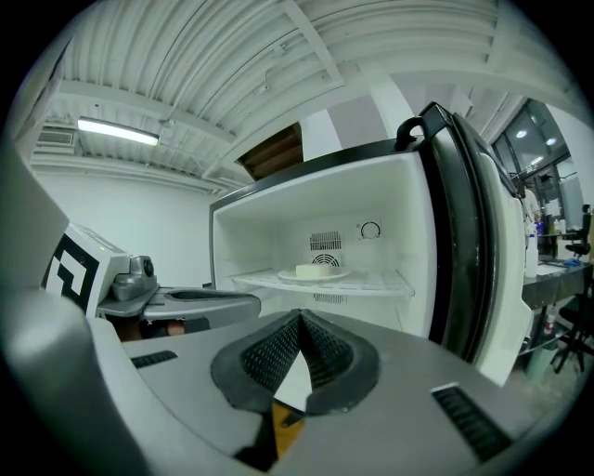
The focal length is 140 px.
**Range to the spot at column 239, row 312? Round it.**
12 cm

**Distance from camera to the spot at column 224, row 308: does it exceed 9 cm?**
Yes

